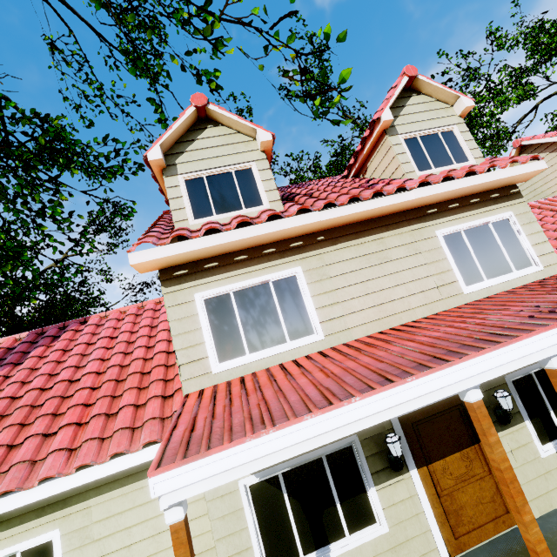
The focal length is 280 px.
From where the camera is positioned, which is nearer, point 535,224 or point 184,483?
point 184,483

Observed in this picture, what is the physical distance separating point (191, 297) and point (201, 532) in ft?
13.1

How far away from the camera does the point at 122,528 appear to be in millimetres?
4621

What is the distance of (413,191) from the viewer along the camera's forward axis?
214 inches

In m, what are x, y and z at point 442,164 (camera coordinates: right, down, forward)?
(3.76, -2.60, 6.38)

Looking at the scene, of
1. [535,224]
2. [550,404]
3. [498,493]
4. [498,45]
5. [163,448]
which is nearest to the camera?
[163,448]

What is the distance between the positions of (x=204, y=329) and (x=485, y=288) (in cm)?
551

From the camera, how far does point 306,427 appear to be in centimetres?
267

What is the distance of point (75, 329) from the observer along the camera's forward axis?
25.3ft

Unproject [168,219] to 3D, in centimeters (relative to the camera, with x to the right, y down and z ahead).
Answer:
(-272, -145, 688)

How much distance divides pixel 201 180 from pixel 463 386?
539cm

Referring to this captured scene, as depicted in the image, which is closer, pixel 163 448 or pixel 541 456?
pixel 163 448

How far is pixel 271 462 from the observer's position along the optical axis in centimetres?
261

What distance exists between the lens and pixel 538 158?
6141mm

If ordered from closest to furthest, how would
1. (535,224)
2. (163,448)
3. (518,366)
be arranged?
1. (163,448)
2. (518,366)
3. (535,224)

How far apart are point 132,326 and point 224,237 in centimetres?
453

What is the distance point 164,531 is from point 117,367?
318cm

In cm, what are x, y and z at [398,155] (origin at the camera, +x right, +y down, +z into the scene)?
(269, -277, 626)

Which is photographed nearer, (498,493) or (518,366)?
(518,366)

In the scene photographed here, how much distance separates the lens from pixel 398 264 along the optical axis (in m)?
5.52

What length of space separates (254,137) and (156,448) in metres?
6.14

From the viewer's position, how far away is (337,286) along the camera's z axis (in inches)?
206

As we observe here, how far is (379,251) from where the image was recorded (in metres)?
5.56
